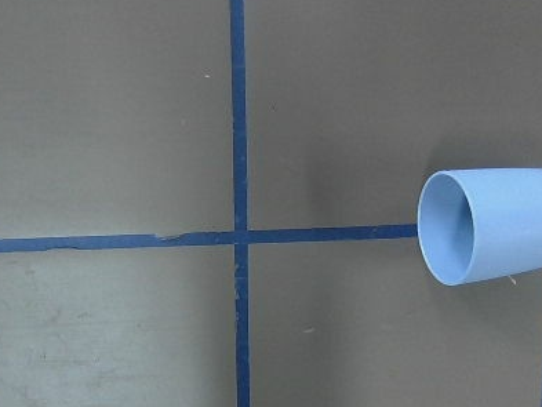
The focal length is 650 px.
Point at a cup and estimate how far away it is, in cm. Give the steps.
Pixel: (516, 224)
Opposite edges: (511, 168), (517, 273)
Span in the image = sqrt((517 - 511)**2 + (273 - 168)**2) = 105 px
True span ~ 7.1 cm
Depth = focal length * true span / span in the image = 650 * 7.1 / 105 = 44.0 cm
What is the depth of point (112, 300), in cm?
48.3
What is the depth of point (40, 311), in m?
0.483
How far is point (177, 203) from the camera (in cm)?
47.2
